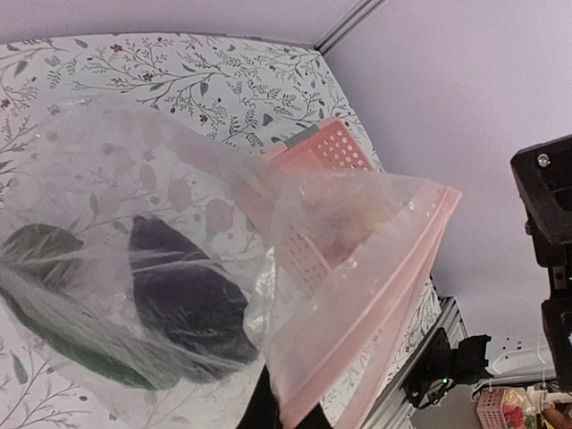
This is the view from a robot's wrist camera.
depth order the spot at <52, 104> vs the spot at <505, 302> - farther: spot at <505, 302>
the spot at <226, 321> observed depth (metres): 0.340
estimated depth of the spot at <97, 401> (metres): 0.225
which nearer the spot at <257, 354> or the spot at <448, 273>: spot at <257, 354>
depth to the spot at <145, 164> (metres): 0.346
